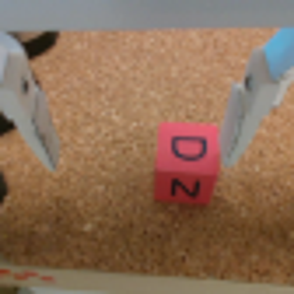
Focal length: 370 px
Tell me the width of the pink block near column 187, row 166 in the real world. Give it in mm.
34 mm

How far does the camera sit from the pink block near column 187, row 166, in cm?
19.8 cm

